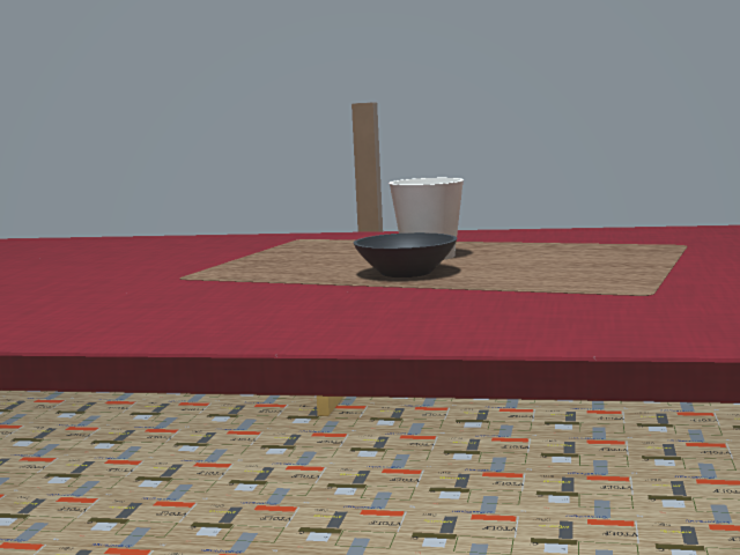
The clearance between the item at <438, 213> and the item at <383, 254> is 13 millimetres.
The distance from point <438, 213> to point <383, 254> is 118 millimetres.
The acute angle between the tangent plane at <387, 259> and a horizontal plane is 52°.
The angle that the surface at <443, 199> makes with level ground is 82°.
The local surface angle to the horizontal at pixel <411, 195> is 82°.
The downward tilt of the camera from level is 10°.
